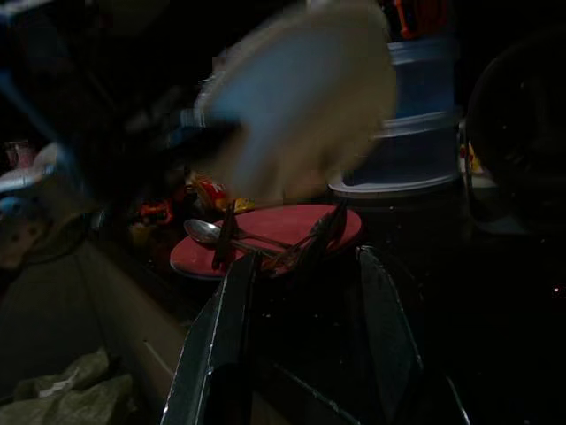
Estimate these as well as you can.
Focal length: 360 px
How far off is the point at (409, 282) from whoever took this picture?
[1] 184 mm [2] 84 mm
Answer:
2
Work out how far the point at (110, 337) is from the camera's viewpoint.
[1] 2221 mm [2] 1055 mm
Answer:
2
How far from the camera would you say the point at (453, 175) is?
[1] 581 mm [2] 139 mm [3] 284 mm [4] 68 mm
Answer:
1
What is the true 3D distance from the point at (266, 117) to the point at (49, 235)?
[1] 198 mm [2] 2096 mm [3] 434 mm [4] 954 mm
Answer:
1
